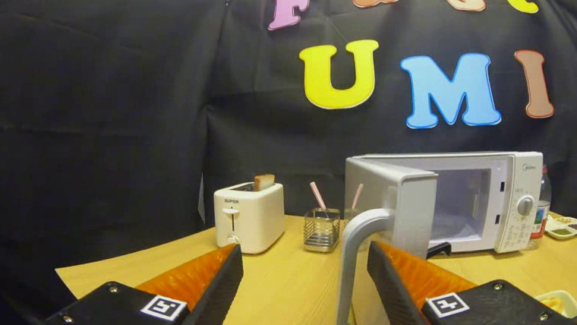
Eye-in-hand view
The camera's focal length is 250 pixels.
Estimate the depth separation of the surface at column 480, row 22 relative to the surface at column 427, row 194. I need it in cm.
by 43.8cm

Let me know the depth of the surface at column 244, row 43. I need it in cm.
Approximately 105.3cm.

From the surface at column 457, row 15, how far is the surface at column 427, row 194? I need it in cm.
I get 100.7cm.

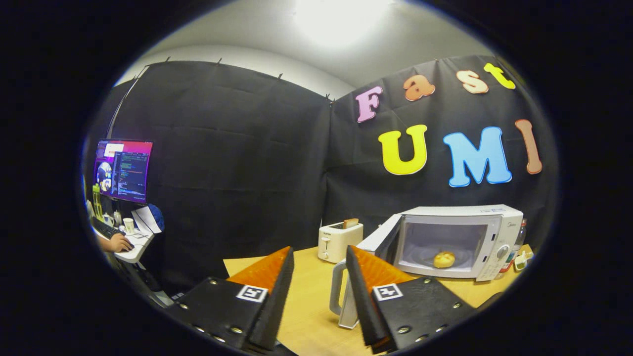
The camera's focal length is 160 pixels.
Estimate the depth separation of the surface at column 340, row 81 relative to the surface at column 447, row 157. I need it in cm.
by 161.5cm

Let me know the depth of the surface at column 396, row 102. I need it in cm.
Approximately 85.6cm.

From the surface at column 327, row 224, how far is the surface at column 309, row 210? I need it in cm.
I get 20.4cm.

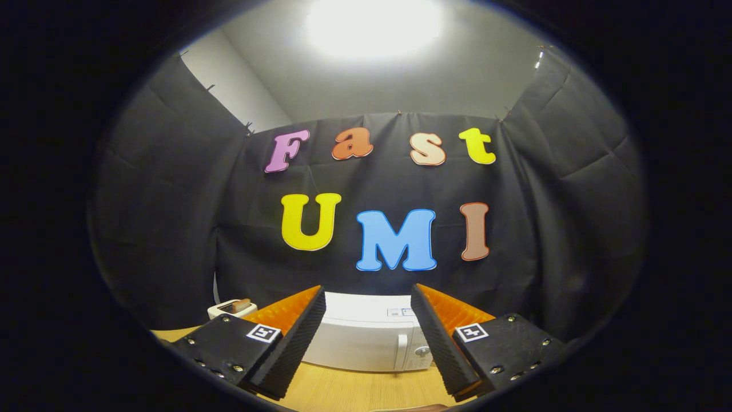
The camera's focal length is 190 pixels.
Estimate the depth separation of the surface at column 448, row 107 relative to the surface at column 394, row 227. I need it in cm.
by 110.9cm

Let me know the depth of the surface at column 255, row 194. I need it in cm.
Approximately 90.8cm.

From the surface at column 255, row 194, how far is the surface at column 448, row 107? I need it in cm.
I get 240.0cm.

